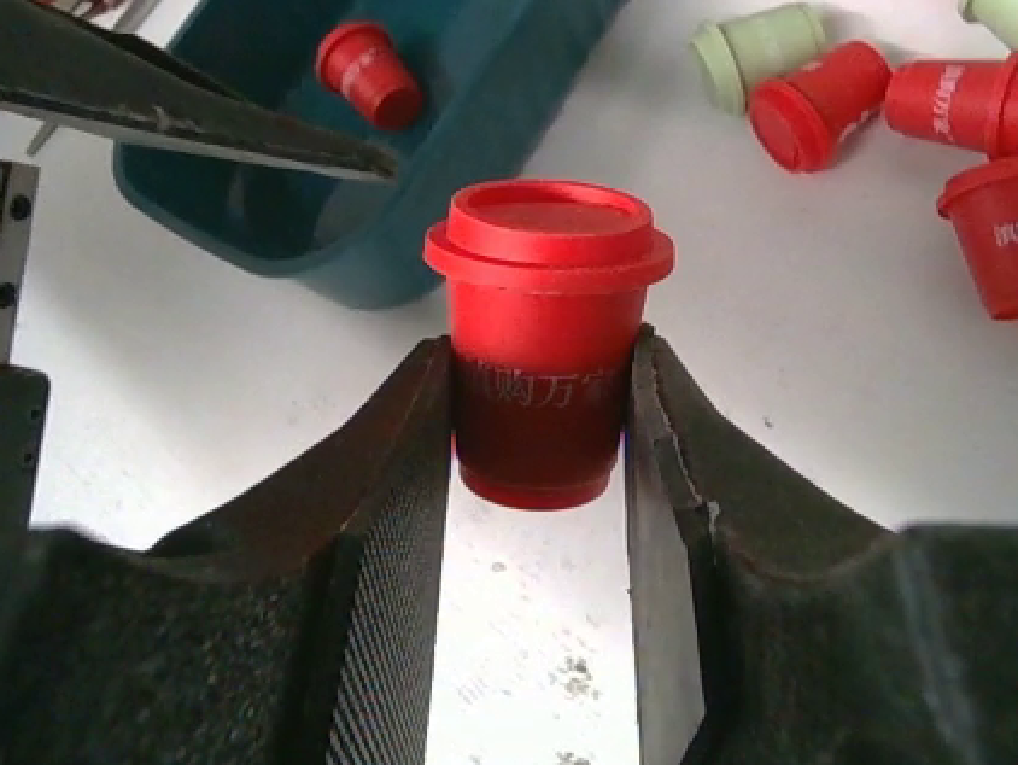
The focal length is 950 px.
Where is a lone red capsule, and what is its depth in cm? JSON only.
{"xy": [365, 71], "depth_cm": 40.2}
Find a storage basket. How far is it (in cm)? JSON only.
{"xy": [534, 78], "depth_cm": 35.6}
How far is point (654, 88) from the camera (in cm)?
37.6
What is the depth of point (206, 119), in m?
0.178
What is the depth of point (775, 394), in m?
0.301
